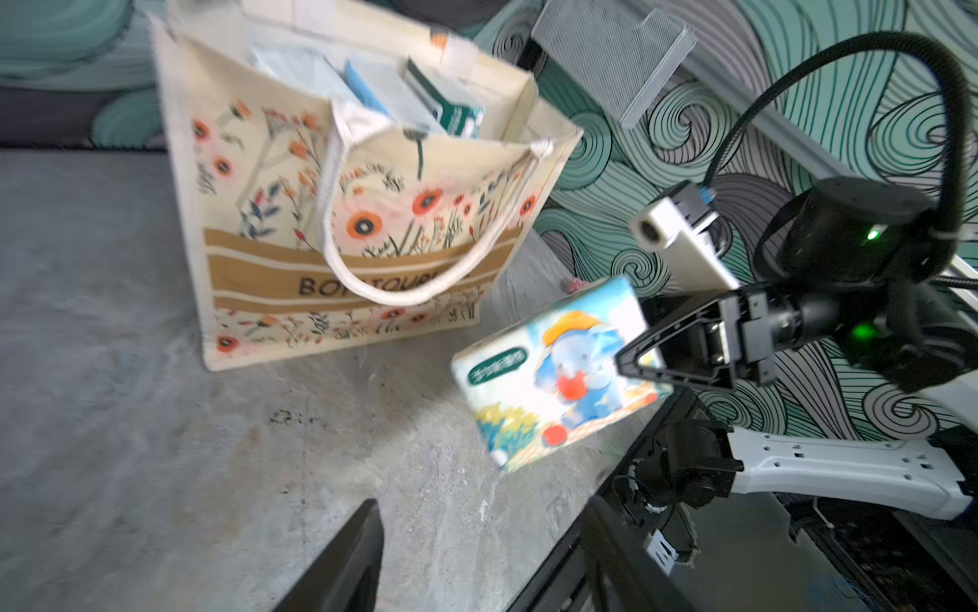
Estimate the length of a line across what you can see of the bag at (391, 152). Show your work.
Real span ~ 35.6 cm
Edges: (177, 189), (570, 122)
Apparent span = sqrt((570 - 177)**2 + (189 - 122)**2) = 399 px
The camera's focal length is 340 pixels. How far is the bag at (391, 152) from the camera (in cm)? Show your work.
Distance from the camera = focal length * real span / apparent span = 340 * 35.6 / 399 = 30.3 cm
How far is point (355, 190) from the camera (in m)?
0.25
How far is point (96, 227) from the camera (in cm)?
39.9
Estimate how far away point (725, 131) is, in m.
0.62
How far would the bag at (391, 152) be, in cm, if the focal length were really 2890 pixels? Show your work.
Distance from the camera = focal length * real span / apparent span = 2890 * 35.6 / 399 = 257.9 cm
